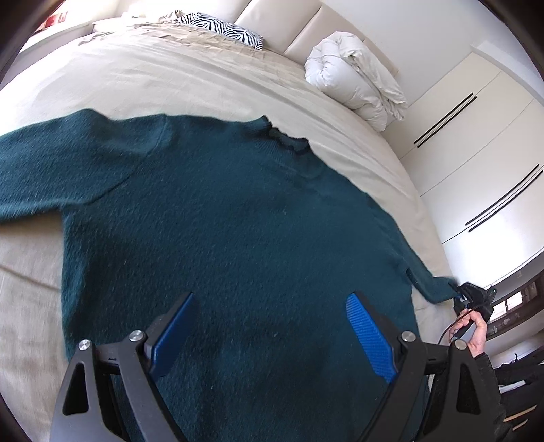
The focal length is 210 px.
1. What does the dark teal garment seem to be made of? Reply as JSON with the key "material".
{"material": "knitted fabric"}
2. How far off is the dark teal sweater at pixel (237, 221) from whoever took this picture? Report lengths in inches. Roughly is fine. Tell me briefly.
7 inches.
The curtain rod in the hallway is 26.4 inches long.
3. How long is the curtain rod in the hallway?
The curtain rod in the hallway is 26.4 inches long.
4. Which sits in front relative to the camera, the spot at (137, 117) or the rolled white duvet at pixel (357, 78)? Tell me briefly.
Pretty sure it's the spot at (137, 117).
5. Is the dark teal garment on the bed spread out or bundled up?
Spread out flat
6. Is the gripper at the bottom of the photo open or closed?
The gripper is open.
